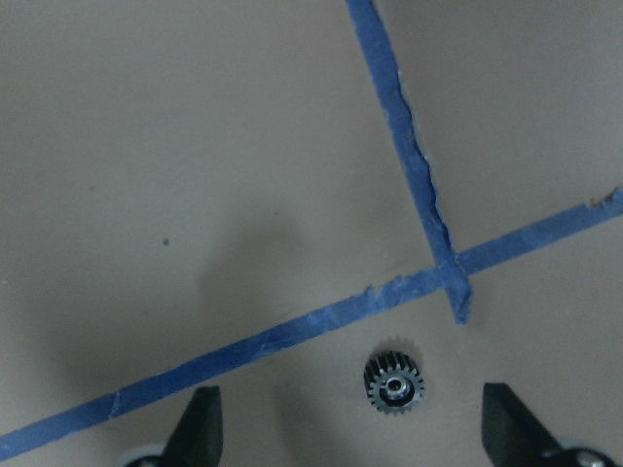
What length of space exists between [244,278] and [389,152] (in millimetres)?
70

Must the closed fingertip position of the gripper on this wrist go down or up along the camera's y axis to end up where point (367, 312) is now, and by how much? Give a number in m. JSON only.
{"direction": "up", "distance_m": 0.028}

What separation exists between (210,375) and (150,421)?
3.1cm

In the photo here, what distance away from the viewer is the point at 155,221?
0.161 m

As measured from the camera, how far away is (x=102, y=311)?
0.549 feet

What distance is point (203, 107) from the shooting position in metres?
0.154

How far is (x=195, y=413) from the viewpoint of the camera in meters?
0.128

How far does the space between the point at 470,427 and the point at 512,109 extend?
126mm

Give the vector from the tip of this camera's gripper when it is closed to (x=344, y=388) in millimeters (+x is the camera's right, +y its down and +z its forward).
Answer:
(-1, 3, 18)

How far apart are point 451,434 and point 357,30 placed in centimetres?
15.9

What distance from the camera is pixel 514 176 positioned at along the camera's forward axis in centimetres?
16.4

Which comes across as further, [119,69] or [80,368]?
[80,368]

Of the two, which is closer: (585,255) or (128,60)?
(128,60)

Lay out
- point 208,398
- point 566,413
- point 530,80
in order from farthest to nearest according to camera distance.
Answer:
point 566,413, point 530,80, point 208,398

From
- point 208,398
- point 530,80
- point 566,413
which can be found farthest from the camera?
point 566,413

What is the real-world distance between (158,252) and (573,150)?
6.09 inches

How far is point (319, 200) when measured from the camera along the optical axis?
16.2 cm

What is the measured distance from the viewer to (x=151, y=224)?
0.161m

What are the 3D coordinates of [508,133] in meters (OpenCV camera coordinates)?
(0.069, -0.036, 0.160)

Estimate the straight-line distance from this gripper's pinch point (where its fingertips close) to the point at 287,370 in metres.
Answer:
0.028

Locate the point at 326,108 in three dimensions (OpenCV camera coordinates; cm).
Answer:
(0.4, -4.4, 15.6)

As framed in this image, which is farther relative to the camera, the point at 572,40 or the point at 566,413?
the point at 566,413

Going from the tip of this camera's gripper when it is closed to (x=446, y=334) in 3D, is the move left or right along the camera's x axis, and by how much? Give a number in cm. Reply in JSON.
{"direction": "right", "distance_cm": 3.9}

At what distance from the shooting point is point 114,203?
0.159 metres

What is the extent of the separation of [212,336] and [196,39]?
10.5cm

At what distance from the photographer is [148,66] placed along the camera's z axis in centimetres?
15.1

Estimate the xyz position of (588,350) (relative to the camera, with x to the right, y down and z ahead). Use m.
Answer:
(0.109, 0.046, 0.180)
